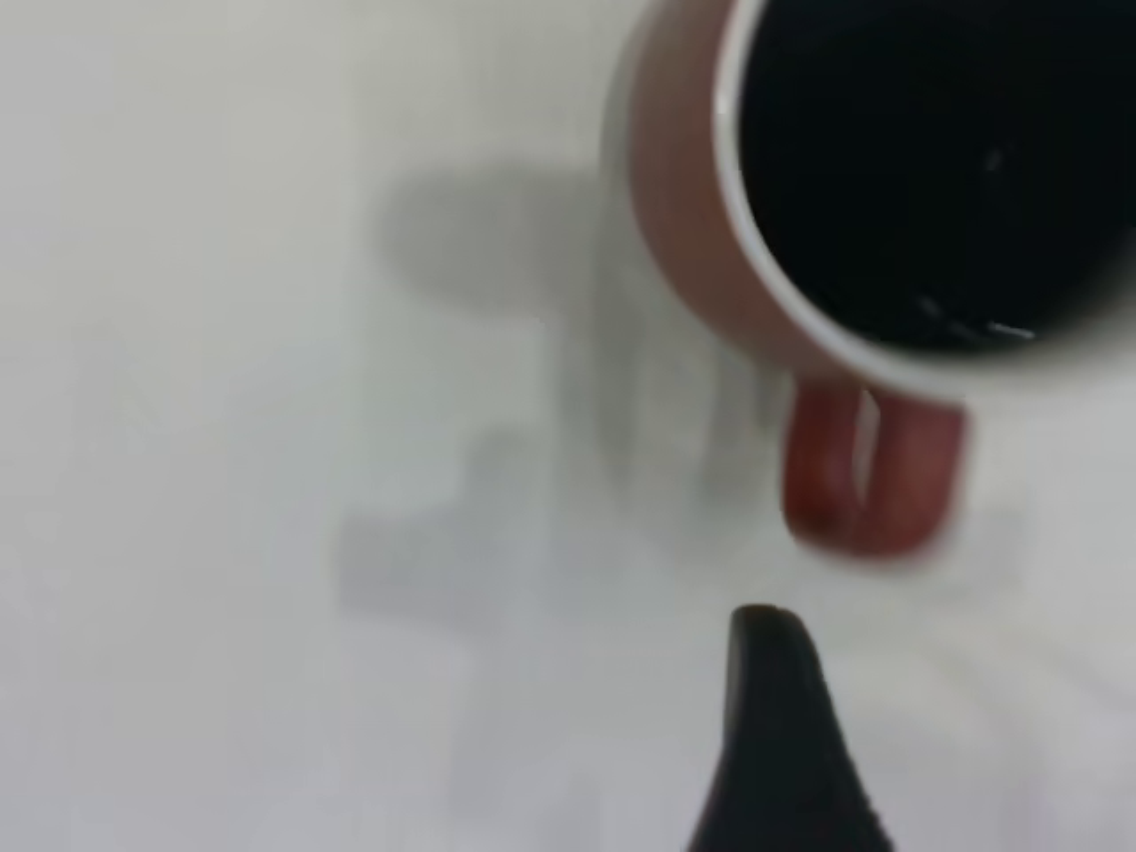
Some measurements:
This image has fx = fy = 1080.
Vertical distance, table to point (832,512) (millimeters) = 69
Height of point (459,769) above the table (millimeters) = 0
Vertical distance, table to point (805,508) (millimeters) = 65
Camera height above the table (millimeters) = 246
